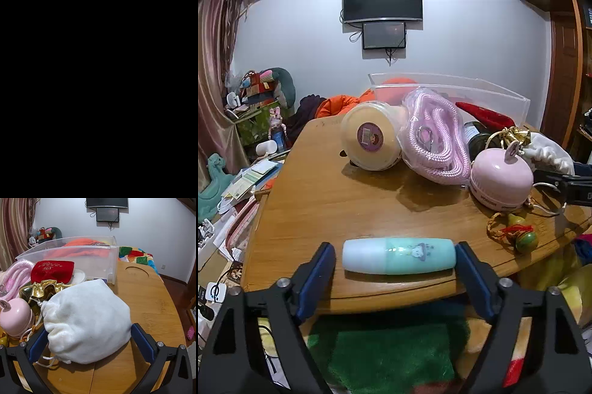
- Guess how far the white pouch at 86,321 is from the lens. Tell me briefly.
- Roughly 7.7 cm from the viewpoint.
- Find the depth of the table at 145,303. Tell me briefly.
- I'd say 15.4 cm.
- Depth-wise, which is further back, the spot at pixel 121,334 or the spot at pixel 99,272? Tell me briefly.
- The more distant is the spot at pixel 99,272.
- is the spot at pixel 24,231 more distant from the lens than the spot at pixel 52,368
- Yes
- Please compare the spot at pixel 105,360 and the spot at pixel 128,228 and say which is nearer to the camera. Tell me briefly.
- The spot at pixel 105,360.
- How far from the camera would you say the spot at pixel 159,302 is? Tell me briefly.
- Maybe 15.8 cm.
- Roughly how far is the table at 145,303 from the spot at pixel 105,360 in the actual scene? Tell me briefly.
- It comes to 11.9 cm.
